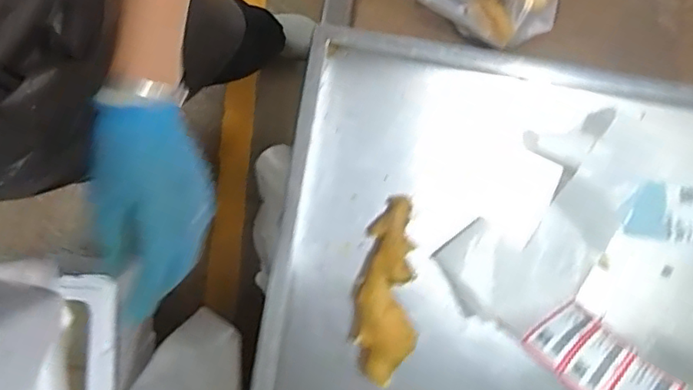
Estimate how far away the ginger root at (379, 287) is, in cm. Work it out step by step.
Edge pixels: (379, 215), (386, 385)
Physical size ≈ 17.4 cm
Size in the image = √((386 − 379)² + (385 − 215)²) = 170 px
Focal length ≈ 590 px
Depth = focal length × physical size ÷ size in the image = 590 × 17.4 ÷ 170 = 60.4 cm
